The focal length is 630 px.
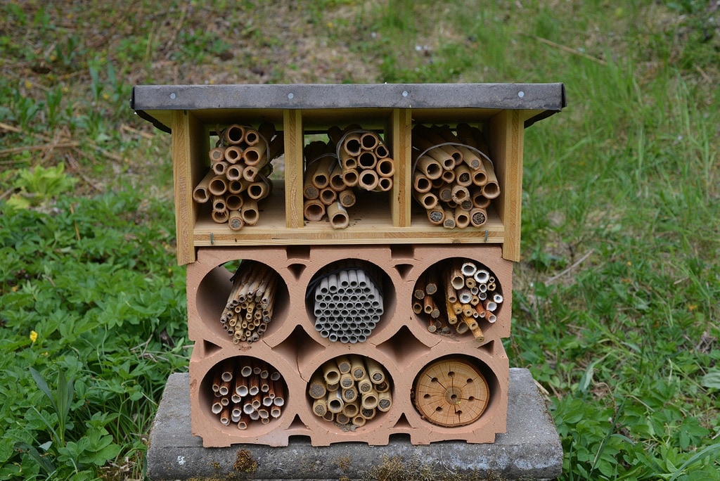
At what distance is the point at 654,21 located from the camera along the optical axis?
6297 millimetres

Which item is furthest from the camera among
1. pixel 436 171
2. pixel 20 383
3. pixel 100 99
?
pixel 100 99

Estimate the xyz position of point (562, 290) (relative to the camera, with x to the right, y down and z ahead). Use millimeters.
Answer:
(1317, 326, 4105)

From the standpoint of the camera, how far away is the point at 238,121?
109 inches

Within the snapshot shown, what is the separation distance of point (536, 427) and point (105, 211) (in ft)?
11.3

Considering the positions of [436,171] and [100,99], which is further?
[100,99]

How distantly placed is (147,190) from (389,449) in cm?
358

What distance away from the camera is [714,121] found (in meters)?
5.01

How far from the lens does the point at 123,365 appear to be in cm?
315

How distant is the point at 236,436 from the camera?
259 centimetres

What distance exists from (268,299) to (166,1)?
592 cm

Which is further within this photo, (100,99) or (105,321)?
(100,99)

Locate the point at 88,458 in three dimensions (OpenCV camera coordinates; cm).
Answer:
(-112, 90, 261)

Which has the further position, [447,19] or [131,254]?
[447,19]

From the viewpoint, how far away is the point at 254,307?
8.30 feet

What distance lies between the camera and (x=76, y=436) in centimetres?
290

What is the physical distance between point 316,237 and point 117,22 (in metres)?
5.76

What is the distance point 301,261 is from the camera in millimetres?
2449

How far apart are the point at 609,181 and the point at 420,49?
2769mm

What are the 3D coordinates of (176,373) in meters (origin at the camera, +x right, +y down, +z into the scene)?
(-0.95, 0.69, 3.29)

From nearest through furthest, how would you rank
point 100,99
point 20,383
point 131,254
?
point 20,383 < point 131,254 < point 100,99

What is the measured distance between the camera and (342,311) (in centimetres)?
245

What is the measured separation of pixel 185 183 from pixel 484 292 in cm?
122
